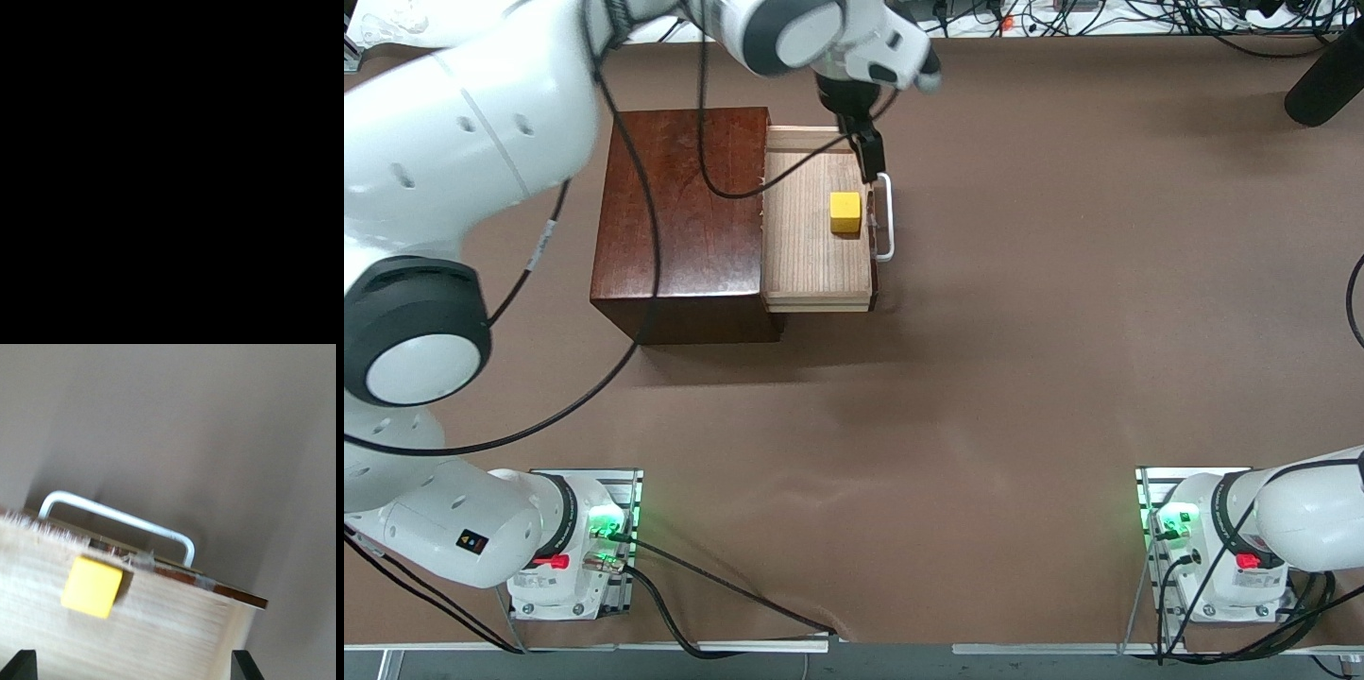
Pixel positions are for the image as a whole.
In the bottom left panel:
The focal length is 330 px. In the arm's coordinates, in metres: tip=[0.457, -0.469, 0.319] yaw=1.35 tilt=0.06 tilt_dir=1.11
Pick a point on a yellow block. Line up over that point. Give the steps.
Yellow block: pixel (91, 587)
Where the gripper would land: (134, 569)
Offset right in the picture ~ -0.043 m
Offset up in the picture ~ -0.009 m
Picture right, in the arm's axes = (cos(yaw), sin(yaw)) = (cos(1.35), sin(1.35)) = (0.219, 0.976)
Picture up, in the arm's axes = (-sin(yaw), cos(yaw)) = (-0.976, 0.219)
Move = offset right * picture right + offset up * picture up = -0.043 * (0.219, 0.976) + (-0.009) * (-0.976, 0.219) = (-0.001, -0.044) m
Goal = tip + move = (0.457, -0.469) + (-0.001, -0.044) = (0.456, -0.513) m
Distance to move = sqrt((-0.001)**2 + (-0.044)**2) = 0.044 m
Lined up before the move (within 0.02 m)? 0.044 >= 0.02, so no
